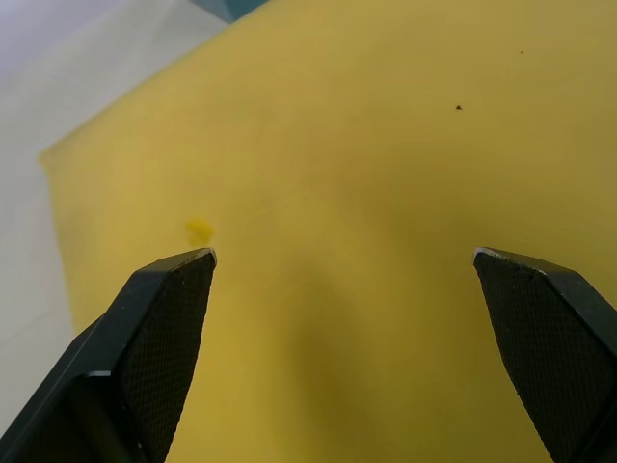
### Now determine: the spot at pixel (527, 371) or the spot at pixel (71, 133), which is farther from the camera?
the spot at pixel (71, 133)

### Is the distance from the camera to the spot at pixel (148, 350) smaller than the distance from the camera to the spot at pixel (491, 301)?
yes

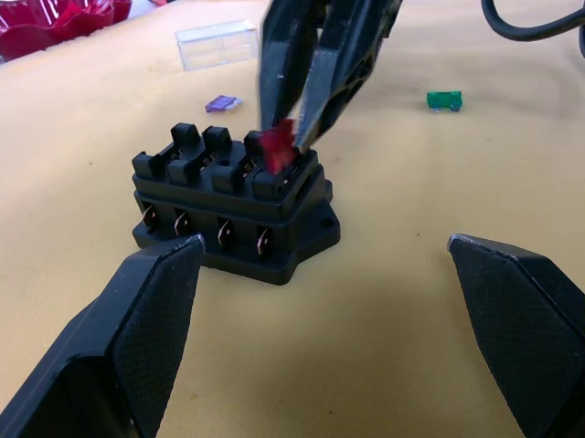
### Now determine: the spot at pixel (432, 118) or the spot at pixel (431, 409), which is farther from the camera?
the spot at pixel (432, 118)

